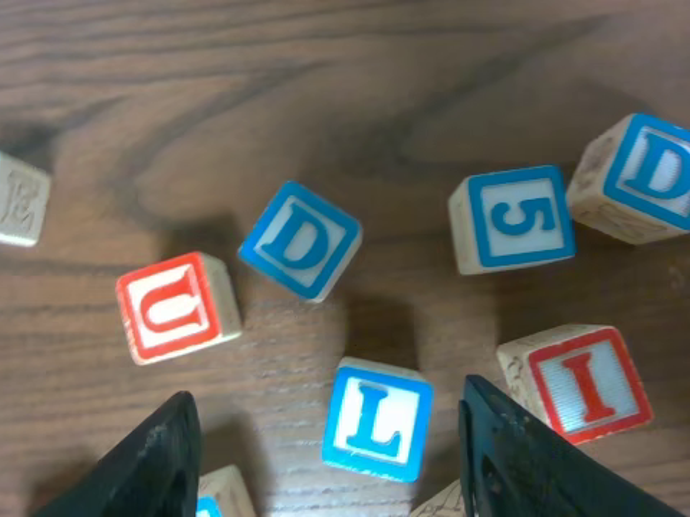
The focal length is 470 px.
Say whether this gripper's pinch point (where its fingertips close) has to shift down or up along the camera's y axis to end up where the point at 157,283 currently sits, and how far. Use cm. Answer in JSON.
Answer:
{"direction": "up", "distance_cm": 2.6}

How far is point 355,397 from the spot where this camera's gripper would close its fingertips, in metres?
0.051

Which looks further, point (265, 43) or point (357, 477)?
point (265, 43)

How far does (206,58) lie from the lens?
0.193 m

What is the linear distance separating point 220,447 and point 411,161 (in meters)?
0.132

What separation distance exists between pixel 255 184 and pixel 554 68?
127 millimetres

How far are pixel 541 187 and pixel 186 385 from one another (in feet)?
0.473

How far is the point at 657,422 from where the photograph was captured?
0.170m

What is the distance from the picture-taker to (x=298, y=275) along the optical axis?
5.87 inches

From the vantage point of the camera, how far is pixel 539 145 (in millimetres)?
184

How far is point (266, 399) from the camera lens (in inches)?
6.86

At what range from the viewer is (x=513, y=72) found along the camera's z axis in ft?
0.617

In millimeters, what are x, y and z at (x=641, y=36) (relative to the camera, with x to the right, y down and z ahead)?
(117, -87, 189)

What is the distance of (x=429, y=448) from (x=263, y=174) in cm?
12.1

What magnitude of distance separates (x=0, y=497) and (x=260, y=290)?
0.129 m

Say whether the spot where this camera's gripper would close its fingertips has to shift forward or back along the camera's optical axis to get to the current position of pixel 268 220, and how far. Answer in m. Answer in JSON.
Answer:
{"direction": "forward", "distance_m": 0.057}

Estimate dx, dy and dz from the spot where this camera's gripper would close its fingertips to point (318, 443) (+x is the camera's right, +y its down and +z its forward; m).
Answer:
(-0.004, 0.034, 0.077)

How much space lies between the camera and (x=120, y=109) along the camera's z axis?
191 millimetres

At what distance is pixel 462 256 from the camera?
170 mm

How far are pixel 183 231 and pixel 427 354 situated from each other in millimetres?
106

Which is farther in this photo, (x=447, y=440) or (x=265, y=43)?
(x=265, y=43)

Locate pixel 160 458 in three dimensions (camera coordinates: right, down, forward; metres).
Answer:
(-0.030, 0.032, 0.073)

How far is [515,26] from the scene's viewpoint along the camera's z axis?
190mm

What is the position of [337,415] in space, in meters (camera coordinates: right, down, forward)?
(-0.003, 0.048, 0.144)

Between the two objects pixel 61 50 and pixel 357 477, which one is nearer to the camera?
pixel 357 477
